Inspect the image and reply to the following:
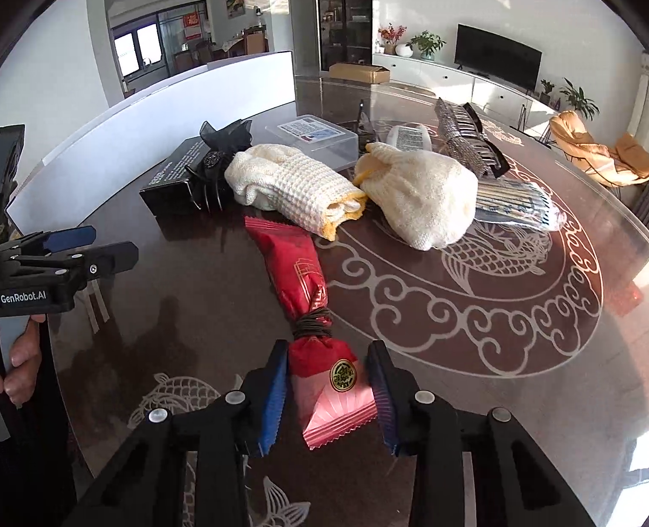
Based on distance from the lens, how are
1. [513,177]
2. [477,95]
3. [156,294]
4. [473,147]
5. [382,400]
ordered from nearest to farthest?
1. [382,400]
2. [156,294]
3. [473,147]
4. [513,177]
5. [477,95]

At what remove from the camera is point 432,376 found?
11.3cm

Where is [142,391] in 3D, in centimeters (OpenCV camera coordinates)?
(-10.4, 7.0, 10.9)

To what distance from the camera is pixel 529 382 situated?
102 mm

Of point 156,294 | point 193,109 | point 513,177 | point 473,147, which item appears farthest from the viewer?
point 193,109

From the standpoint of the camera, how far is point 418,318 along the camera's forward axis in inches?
5.26

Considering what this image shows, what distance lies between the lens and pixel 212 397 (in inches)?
4.32

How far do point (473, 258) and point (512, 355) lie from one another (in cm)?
7.1

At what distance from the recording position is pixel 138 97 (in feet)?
1.06

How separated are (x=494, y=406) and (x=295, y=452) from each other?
101mm

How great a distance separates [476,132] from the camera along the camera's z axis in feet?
0.63

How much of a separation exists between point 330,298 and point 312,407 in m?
0.07

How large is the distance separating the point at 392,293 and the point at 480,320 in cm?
5.6

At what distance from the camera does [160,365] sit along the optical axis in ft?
0.39

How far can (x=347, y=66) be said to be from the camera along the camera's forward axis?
7.496 feet

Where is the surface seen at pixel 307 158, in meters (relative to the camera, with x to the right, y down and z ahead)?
(-0.012, -0.073, 0.171)

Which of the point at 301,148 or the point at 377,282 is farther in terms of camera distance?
the point at 301,148

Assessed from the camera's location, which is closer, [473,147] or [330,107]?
[473,147]

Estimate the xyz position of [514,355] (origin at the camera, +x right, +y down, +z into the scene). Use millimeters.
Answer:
(109, 51, 114)

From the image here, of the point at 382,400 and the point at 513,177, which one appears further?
the point at 513,177

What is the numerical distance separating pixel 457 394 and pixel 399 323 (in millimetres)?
49

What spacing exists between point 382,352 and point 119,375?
15.4cm

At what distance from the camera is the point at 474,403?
101 millimetres
